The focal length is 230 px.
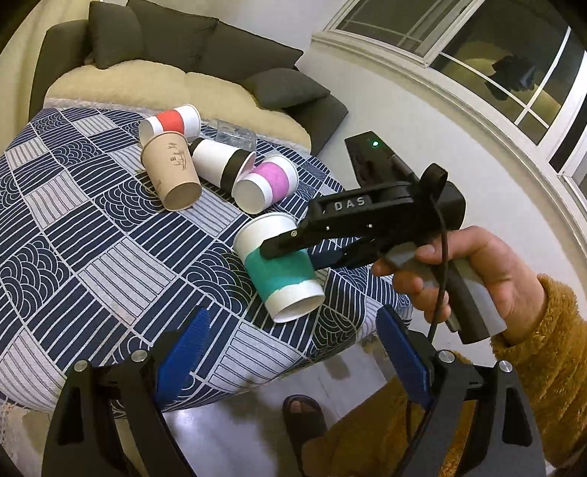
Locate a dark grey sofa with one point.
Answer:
(202, 45)

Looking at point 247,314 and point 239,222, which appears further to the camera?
point 239,222

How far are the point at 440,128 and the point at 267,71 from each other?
0.864 m

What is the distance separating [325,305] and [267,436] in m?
0.468

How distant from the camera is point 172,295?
0.189 meters

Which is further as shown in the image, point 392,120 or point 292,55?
point 292,55

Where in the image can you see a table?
(66, 227)

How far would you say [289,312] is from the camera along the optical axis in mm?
220

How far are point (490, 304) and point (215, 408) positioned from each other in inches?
23.13

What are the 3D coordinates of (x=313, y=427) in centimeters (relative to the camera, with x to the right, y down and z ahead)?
(5.1, 49.8, 47.1)

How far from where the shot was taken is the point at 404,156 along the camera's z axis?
785 mm

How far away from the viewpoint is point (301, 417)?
0.487 m

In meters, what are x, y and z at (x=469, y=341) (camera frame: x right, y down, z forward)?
(0.137, 0.079, 0.131)

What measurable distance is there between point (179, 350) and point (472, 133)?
91.3 centimetres

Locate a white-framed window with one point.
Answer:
(521, 68)

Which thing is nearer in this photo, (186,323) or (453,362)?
(453,362)

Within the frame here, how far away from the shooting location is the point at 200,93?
0.726 m

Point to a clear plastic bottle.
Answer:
[236, 134]

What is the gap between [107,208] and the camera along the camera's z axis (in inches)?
7.98

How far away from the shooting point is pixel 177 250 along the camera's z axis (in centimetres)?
22.7

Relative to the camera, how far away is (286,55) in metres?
1.027

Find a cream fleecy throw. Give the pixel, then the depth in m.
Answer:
[149, 87], 0.562 m
